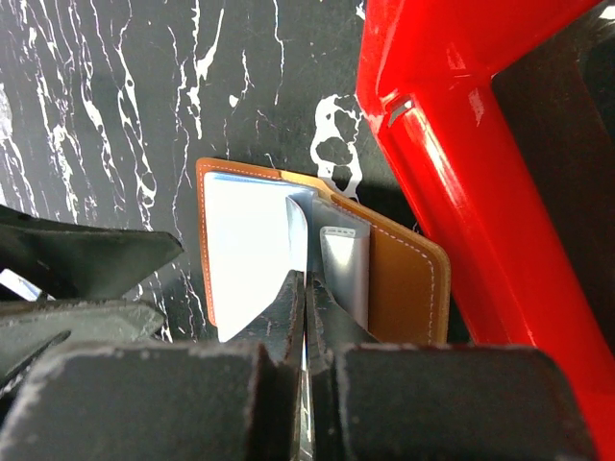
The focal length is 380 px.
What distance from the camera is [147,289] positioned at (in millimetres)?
301

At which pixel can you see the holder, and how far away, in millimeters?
(462,155), 84 millimeters

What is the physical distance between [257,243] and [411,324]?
0.085 m

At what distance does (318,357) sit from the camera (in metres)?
0.070

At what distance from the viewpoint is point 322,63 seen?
144 mm

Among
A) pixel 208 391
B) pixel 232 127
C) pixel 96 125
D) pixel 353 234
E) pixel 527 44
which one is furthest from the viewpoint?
pixel 96 125

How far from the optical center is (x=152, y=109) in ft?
0.740

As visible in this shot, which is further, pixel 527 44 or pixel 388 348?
pixel 527 44

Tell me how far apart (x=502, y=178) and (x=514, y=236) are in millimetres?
15

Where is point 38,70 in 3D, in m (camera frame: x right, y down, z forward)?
(-0.232, -0.140, 0.317)

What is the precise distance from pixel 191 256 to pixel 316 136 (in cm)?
13.1

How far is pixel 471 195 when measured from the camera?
0.083 meters

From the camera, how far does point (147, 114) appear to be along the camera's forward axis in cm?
23.0

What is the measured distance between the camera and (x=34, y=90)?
0.336m

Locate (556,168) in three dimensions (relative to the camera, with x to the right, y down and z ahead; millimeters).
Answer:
(69, -19, 104)

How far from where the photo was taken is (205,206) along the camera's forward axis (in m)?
0.202

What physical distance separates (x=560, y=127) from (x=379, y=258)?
6.5 cm

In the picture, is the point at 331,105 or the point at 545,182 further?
the point at 331,105
